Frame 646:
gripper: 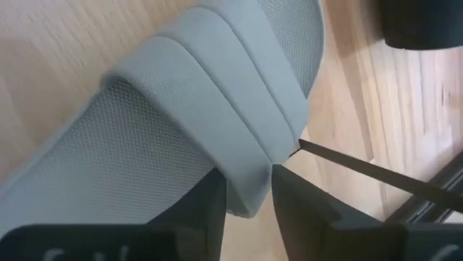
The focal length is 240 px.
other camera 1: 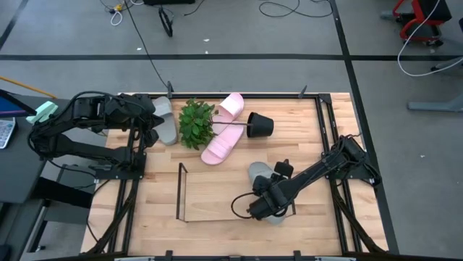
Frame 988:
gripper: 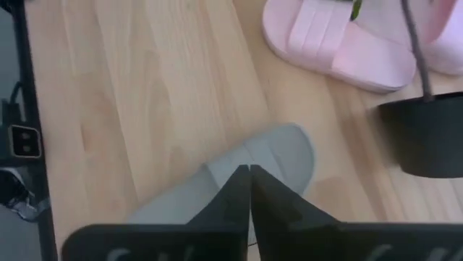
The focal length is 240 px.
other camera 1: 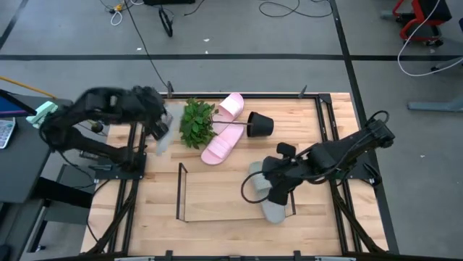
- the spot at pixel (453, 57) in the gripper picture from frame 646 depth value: 36.2 centimetres
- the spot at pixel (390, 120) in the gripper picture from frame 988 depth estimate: 32.1 centimetres
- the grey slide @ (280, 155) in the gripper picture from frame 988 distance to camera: 27.0 centimetres
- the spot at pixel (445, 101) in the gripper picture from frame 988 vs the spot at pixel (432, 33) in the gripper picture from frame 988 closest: the spot at pixel (445, 101) in the gripper picture from frame 988
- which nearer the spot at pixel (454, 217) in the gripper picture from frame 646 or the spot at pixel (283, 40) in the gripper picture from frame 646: the spot at pixel (283, 40) in the gripper picture from frame 646
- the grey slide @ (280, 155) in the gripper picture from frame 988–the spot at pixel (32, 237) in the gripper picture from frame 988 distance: 36.5 centimetres
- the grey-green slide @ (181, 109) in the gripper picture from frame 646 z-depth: 9.9 centimetres
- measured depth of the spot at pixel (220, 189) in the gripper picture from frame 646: 8.3 centimetres
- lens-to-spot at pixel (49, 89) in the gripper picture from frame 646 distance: 13.9 centimetres
